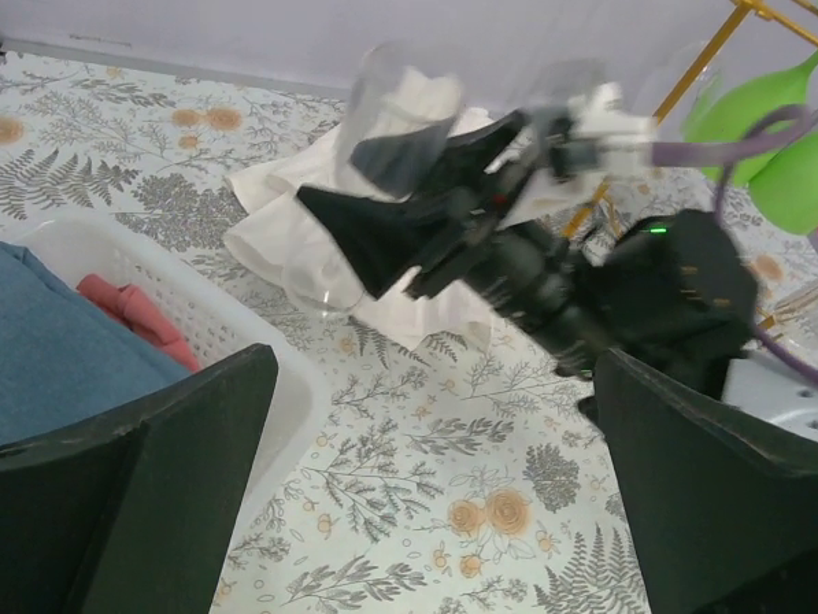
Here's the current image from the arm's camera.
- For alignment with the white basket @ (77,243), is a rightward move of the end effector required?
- Nope
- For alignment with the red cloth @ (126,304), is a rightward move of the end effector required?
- Nope
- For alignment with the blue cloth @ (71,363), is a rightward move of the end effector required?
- Nope
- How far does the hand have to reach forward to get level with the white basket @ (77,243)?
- Approximately 20.3 cm
